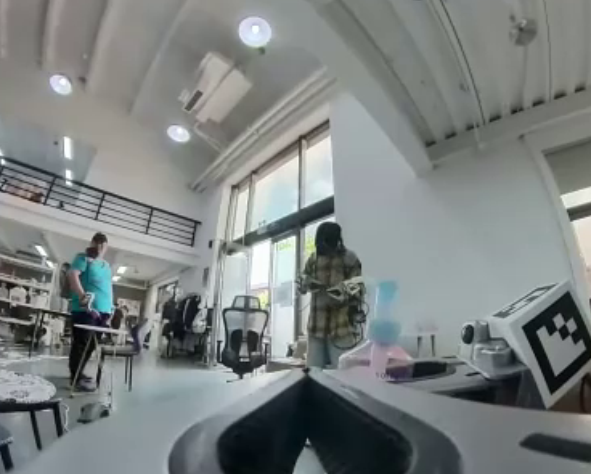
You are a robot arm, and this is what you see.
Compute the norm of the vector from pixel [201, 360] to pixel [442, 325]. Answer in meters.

~4.251 m

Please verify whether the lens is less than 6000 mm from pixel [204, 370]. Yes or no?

Yes

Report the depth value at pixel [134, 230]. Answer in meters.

~5.224 m

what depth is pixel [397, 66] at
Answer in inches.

~61.9 in

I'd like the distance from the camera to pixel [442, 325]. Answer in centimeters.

~186.2 cm

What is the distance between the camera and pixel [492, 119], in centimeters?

~185.0 cm

